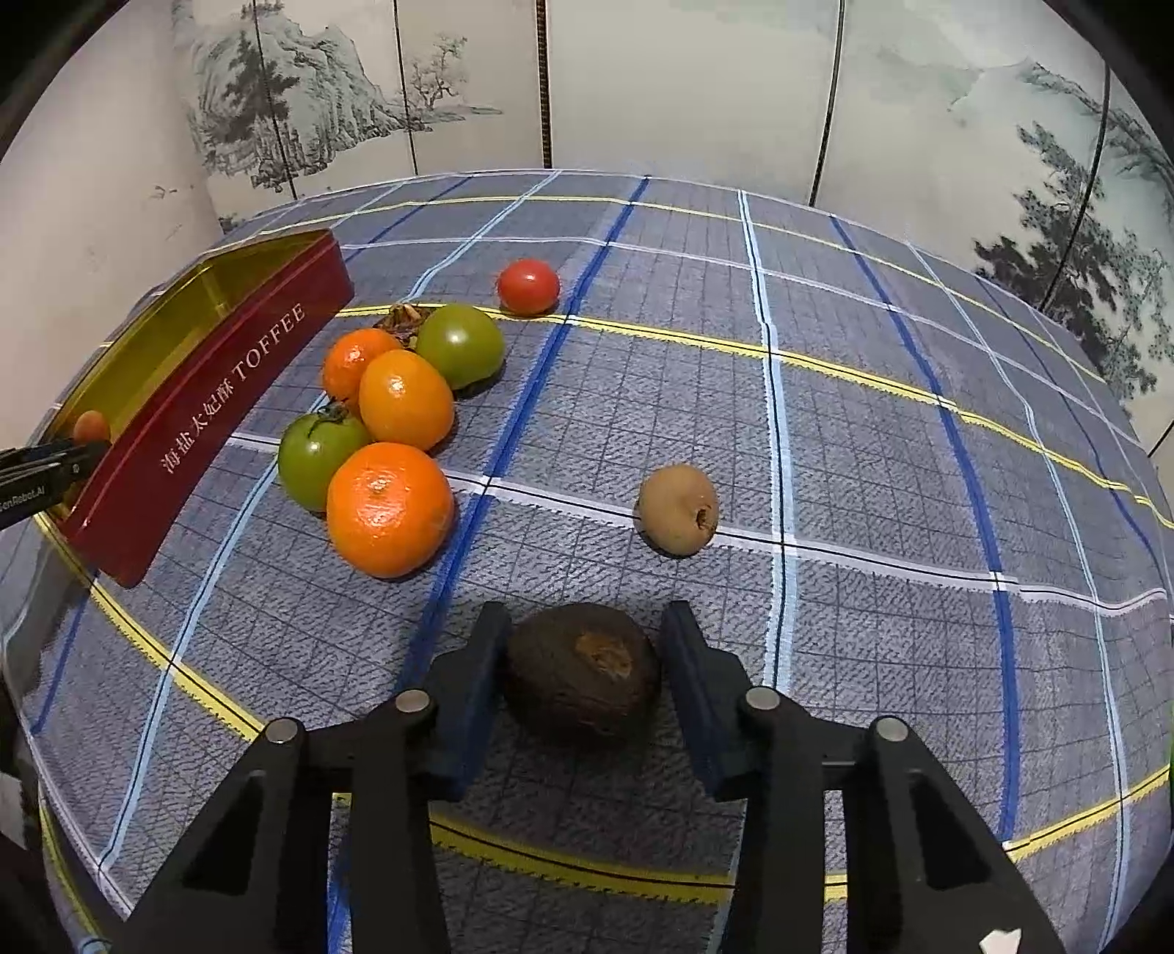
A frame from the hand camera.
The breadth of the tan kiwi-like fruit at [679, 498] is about 2.4 centimetres.
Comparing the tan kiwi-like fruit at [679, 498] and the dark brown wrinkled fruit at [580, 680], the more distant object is the tan kiwi-like fruit.
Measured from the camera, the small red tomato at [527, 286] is 20.4 centimetres away.
